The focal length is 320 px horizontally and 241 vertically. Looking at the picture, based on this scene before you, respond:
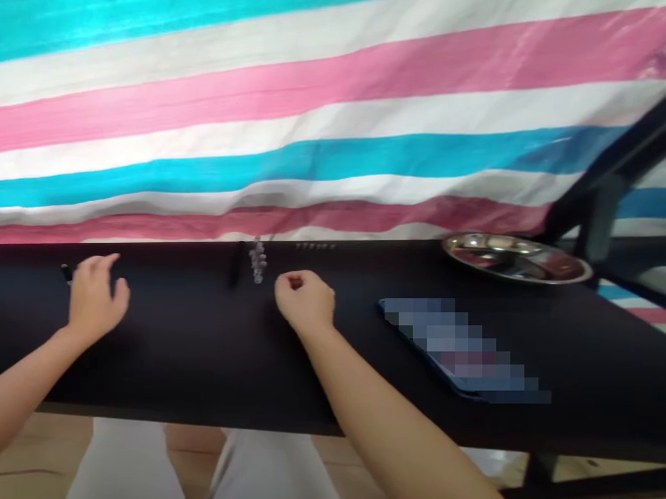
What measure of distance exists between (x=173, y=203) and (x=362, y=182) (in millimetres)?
280

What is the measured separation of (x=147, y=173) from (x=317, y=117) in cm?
24.1

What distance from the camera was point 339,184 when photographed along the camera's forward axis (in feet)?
1.968

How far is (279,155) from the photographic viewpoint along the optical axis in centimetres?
52.7

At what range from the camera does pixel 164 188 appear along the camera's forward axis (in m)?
0.493

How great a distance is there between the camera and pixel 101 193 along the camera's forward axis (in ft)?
1.464

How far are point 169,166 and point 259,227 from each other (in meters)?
0.219

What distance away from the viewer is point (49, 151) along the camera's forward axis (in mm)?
341

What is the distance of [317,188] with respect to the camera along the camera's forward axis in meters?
0.591

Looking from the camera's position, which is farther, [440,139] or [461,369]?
[440,139]

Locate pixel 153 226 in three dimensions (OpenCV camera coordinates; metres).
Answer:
(-0.277, -0.065, 0.538)

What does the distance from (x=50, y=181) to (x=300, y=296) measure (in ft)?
1.397

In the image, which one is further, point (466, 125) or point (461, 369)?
point (466, 125)

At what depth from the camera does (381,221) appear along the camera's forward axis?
68.3 centimetres

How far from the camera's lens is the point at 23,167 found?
33.6cm

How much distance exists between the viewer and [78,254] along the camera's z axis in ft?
1.887

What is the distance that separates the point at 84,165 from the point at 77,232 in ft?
0.609

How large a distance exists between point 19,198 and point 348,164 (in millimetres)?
519

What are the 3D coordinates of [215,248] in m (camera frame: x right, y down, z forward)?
(-0.179, -0.008, 0.595)

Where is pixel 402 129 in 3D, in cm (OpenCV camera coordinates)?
(7.2, -20.0, 54.5)
